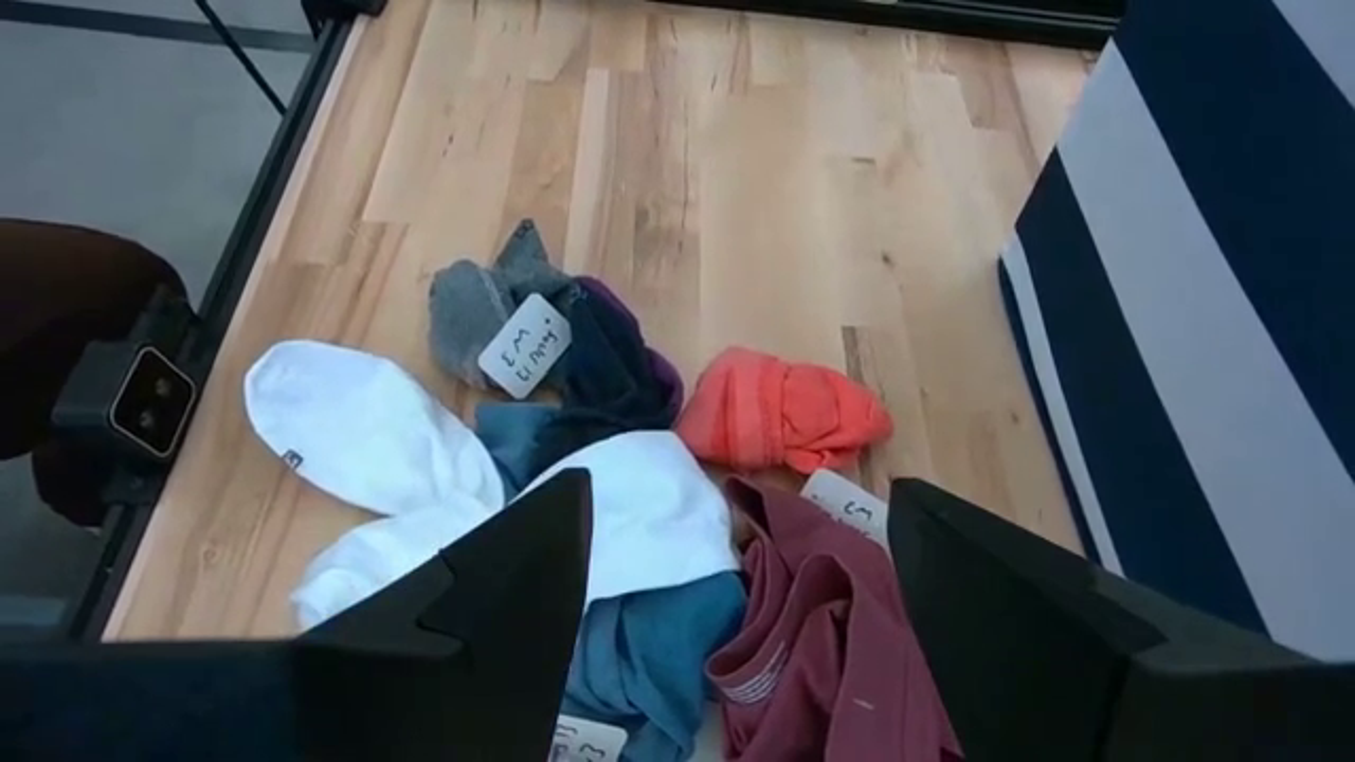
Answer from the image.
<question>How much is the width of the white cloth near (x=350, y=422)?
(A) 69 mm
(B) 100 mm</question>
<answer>(A)</answer>
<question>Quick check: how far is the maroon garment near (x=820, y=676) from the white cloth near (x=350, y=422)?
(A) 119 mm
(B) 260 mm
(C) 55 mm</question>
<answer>(B)</answer>
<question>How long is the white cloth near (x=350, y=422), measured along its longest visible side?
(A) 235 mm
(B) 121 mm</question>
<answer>(B)</answer>
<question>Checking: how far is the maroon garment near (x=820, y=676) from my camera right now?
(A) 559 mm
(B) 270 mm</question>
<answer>(B)</answer>
